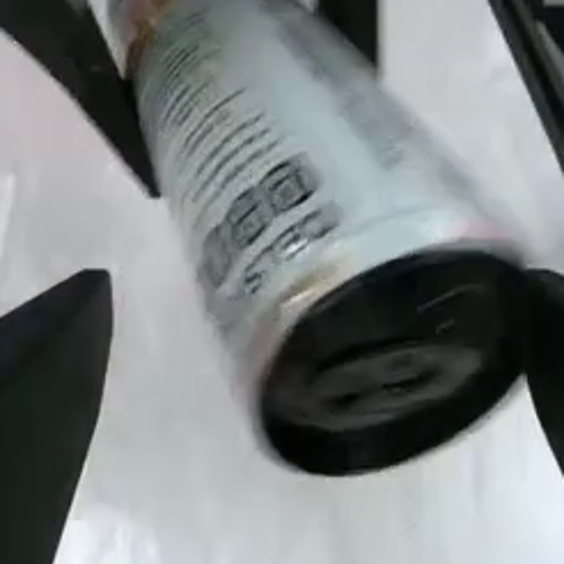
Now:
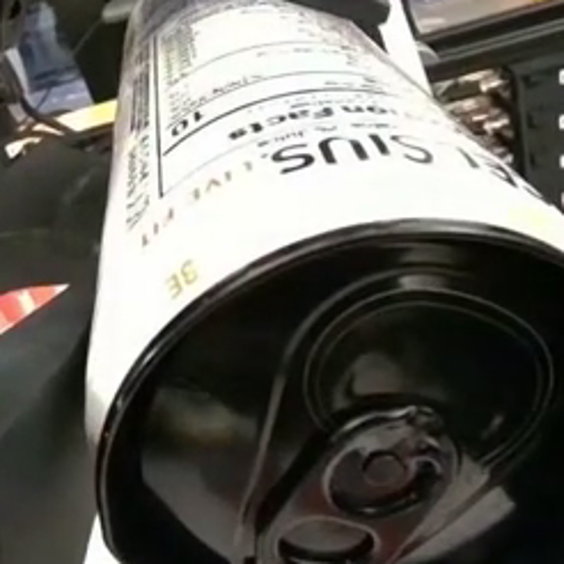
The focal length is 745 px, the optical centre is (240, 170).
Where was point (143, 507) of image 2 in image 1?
on the gripper
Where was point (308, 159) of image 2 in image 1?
moved
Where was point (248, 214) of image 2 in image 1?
moved
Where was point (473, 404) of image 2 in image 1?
on the gripper
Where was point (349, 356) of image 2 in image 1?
on the gripper
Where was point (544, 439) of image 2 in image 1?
on the gripper
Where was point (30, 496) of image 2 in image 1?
on the gripper
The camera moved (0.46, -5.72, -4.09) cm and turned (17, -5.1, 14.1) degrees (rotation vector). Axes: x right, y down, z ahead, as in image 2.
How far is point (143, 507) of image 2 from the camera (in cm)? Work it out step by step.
In image 1: it moves with the camera, so can't triangulate
Depth ≈ 3.6 cm
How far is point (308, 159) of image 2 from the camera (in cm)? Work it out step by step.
In image 1: it moved, so can't triangulate
Depth ≈ 7.6 cm
